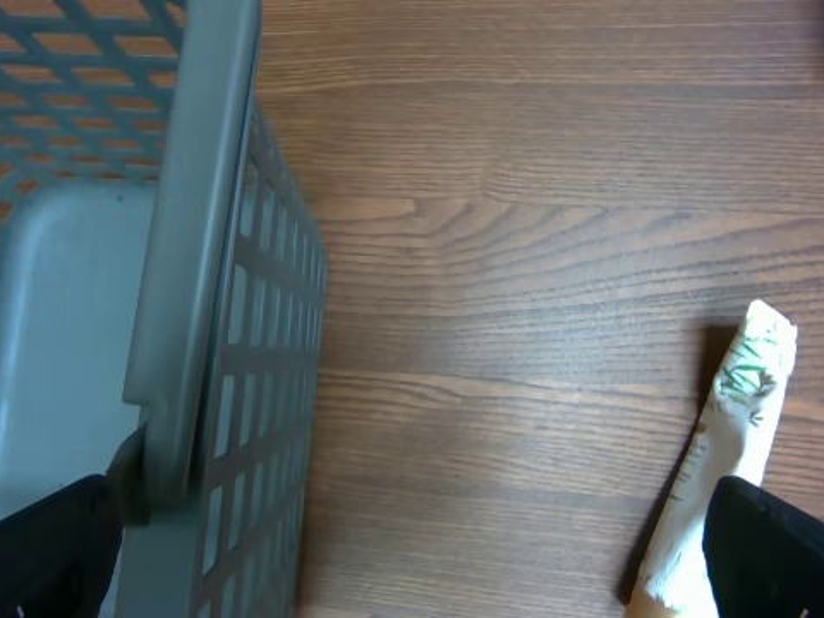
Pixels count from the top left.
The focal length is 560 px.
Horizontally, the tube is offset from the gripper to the right.
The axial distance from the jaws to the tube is 0.19 metres.
